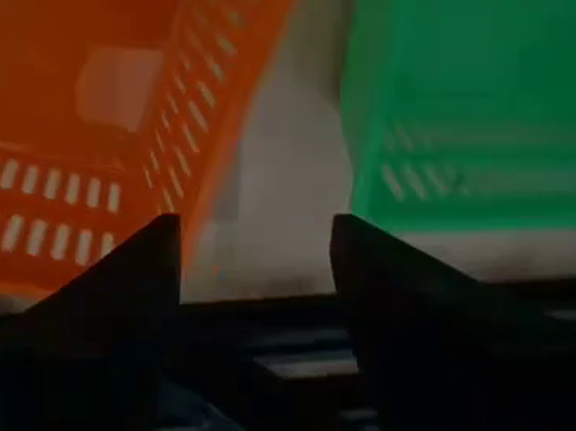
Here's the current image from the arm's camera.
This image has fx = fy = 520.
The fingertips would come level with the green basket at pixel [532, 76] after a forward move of 11.2 cm.
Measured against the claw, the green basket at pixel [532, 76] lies right.
